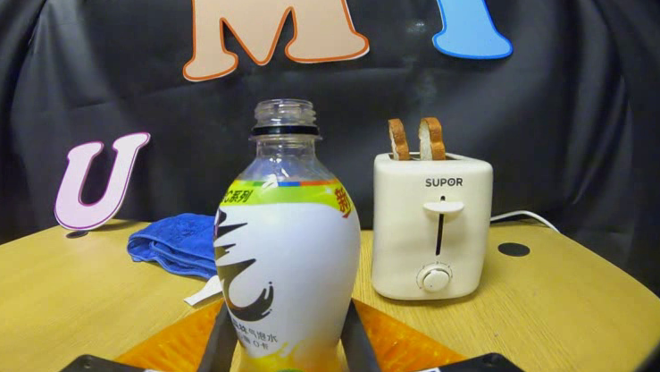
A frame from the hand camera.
Which has the lower depth value, the surface at (470, 145) or the cream toaster at (430, 224)? -> The cream toaster at (430, 224).
Depth to the surface at (410, 342), please. (Unit: centimeters) A rough figure will do. -> Around 9 cm.
how far away is the surface at (156, 5) from the camera in this shot
(Unit: centimeters) A rough figure will do. -> Around 41 cm.
Distance from the surface at (470, 145) to the cream toaster at (430, 224), in centimeters? A rough figure will do. -> Around 26 cm.
Find the depth of the surface at (331, 208). (Unit: centimeters) A rough figure will do. -> Around 9 cm.
How far is the surface at (410, 342) from the surface at (156, 5), in centimeters? A rough figure will do. -> Around 72 cm.
